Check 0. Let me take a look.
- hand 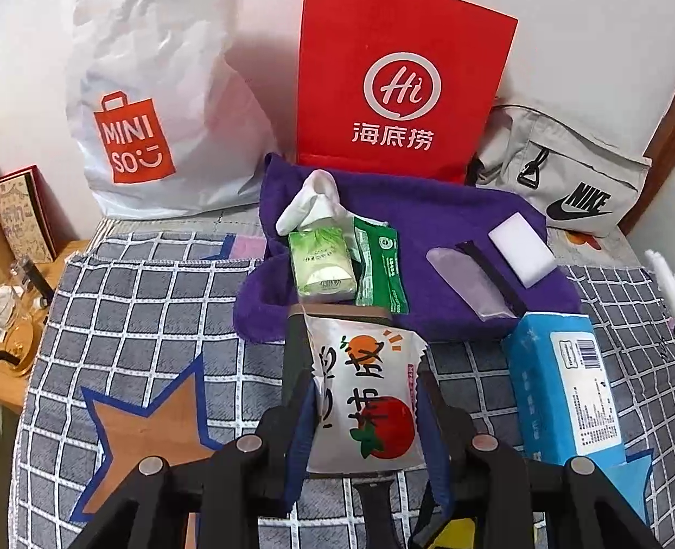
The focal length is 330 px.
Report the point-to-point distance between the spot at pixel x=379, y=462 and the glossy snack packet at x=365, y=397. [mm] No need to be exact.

25 mm.

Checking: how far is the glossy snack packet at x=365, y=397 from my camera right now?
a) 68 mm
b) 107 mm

b)

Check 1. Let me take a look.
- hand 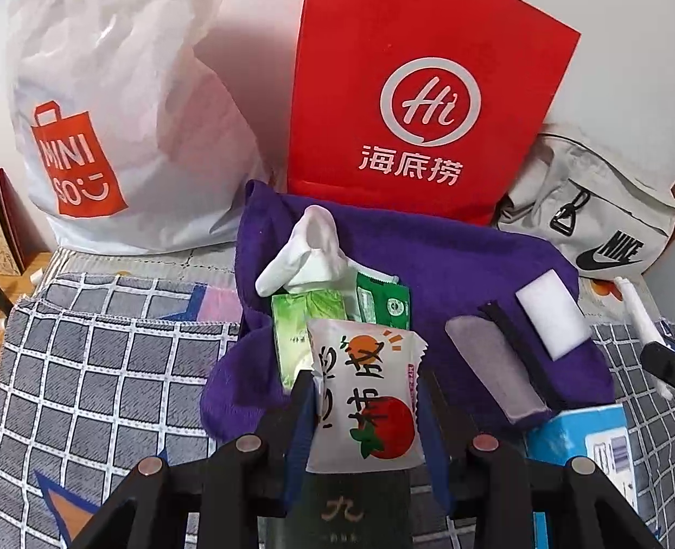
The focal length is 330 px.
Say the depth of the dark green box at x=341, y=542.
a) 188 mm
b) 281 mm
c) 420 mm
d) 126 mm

d)

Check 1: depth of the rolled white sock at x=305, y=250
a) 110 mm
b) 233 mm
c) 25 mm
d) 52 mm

b)

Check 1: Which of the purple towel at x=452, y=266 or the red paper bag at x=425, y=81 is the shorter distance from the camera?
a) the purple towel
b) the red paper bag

b)

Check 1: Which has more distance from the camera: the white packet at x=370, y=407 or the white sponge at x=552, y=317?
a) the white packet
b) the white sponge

b)

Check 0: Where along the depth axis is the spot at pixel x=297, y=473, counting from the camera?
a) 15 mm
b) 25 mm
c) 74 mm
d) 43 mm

c)

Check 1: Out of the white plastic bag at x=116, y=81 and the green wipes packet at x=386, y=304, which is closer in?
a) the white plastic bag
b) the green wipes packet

a)

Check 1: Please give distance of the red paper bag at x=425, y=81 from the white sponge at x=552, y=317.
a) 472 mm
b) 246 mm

b)

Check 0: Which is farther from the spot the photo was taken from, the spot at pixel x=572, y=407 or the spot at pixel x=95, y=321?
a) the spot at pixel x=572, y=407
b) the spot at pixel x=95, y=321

b)

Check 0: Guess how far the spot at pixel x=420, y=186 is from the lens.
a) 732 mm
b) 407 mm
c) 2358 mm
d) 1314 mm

b)

